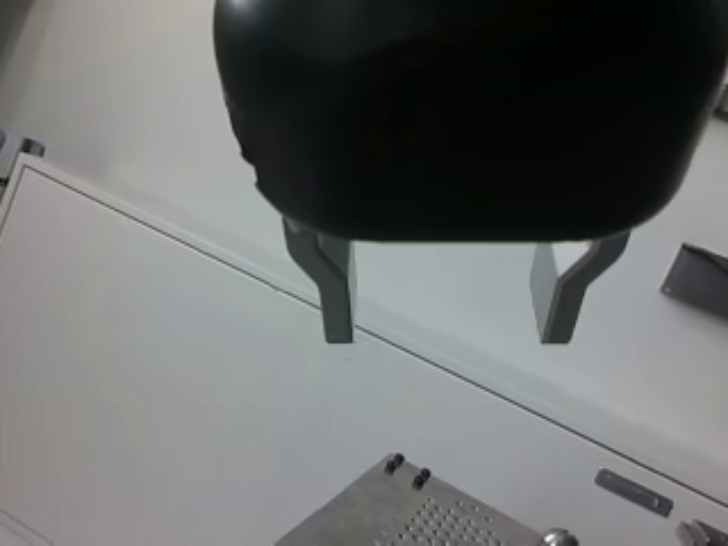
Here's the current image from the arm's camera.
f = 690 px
> Estimate the camera's range to the surface at (519, 287). (Unit: cm) A rough figure will do.
about 130 centimeters
> Please estimate how far the surface at (305, 333) lies from the surface at (126, 151). (Unit: cm) A rough figure will do.
about 73 centimeters
> What is the depth value of the surface at (572, 515) (cm)? A rough figure will do.
about 106 centimeters
